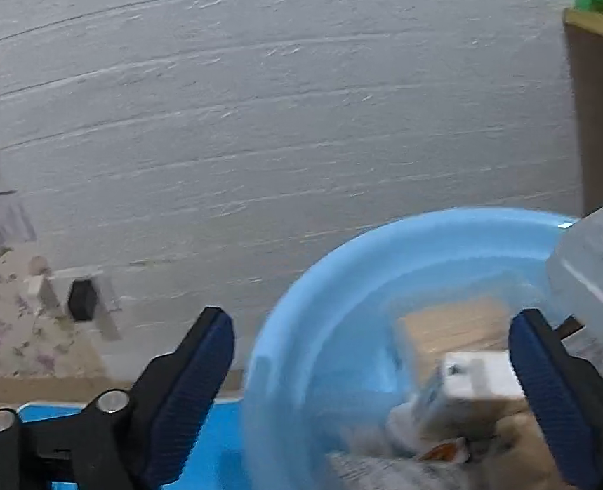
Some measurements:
distant one of the light blue basin at (x=312, y=292), the spot at pixel (x=427, y=151): The spot at pixel (x=427, y=151)
distant one of the blue mat at (x=209, y=484), the white-and-orange tissue pack at (x=469, y=387): The blue mat
distant one of the spot at pixel (x=253, y=261), the spot at pixel (x=449, y=381): The spot at pixel (x=253, y=261)
distant one of the spot at pixel (x=145, y=210), the spot at pixel (x=434, y=220): The spot at pixel (x=145, y=210)
distant one of the spot at pixel (x=106, y=24), the spot at pixel (x=15, y=307): The spot at pixel (x=15, y=307)
